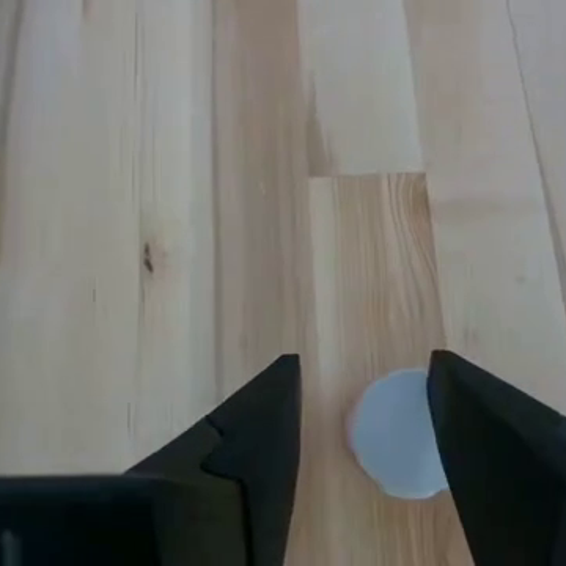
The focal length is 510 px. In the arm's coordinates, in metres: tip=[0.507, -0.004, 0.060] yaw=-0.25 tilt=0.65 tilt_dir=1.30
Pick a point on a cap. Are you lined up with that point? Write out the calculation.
Cap: at (396, 456)
Where the gripper would land, going straight down: (347, 401)
Offset right in the picture ≈ 0.006 m
Offset up in the picture ≈ -0.017 m
Picture right, in the arm's axes = (cos(yaw), sin(yaw)) = (cos(-0.25), sin(-0.25)) = (0.969, -0.247)
Picture up, in the arm's axes = (-sin(yaw), cos(yaw)) = (0.247, 0.969)
Move = offset right * picture right + offset up * picture up = 0.006 * (0.969, -0.247) + (-0.017) * (0.247, 0.969) = (0.002, -0.018) m
New position = tip + move = (0.507, -0.004) + (0.002, -0.018) = (0.509, -0.022) m
Distance to move = sqrt(0.002^2 + (-0.018)^2) = 0.018 m
Lined up (within 0.02 m)? 0.018 < 0.02, so yes
